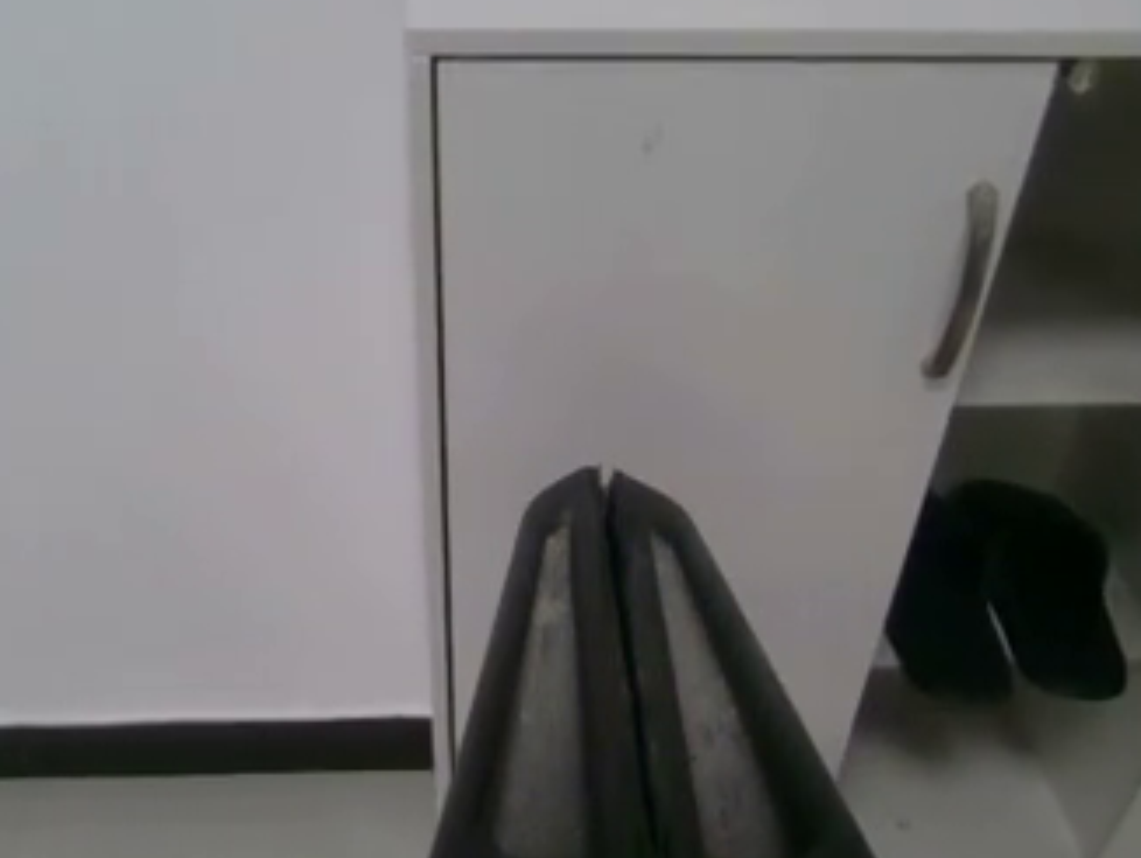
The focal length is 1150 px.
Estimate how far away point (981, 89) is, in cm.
46.6
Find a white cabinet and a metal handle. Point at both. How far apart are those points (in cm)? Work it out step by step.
White cabinet: pixel (729, 372), depth ~ 54.7 cm
Metal handle: pixel (967, 285), depth ~ 51.6 cm
Offset in the image plane ~ 10.8 cm
Depth offset = 54.7 - 51.6 = 3.1 cm
Straight-line distance = sqrt(offset in the image plane**2 + depth offset**2) = sqrt(10.8**2 + 3.1**2) = 11.2 cm
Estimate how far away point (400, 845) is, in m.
1.109
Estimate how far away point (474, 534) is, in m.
0.597
